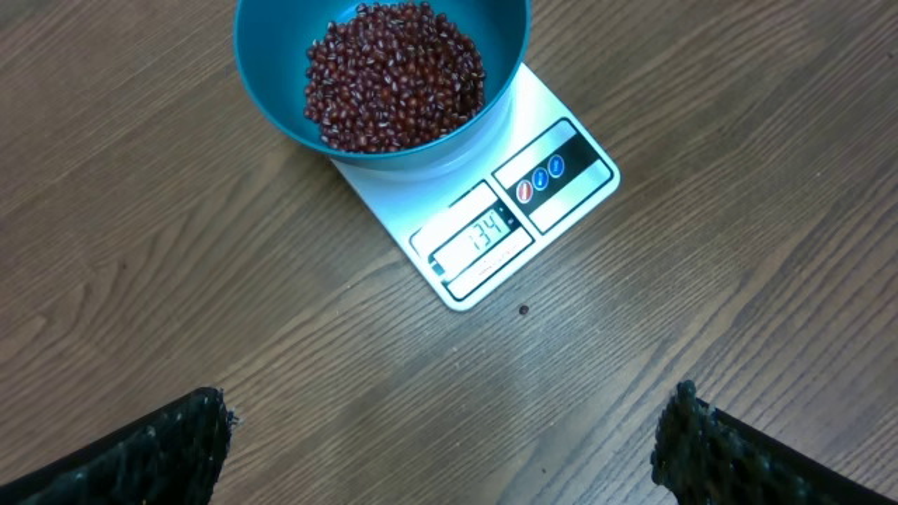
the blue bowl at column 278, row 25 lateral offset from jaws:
left: 10.7 cm
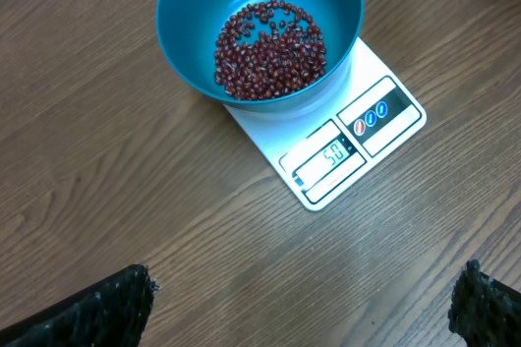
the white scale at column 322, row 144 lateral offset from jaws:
right: 1.4 cm
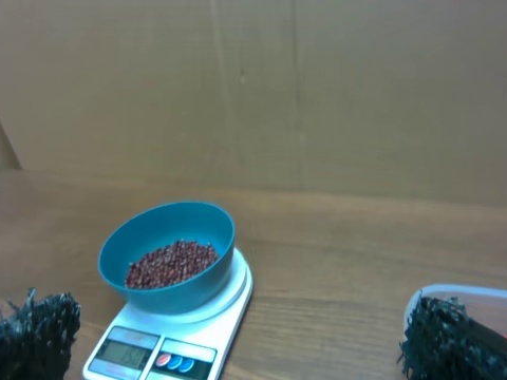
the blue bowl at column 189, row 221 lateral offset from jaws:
left: 8.6 cm
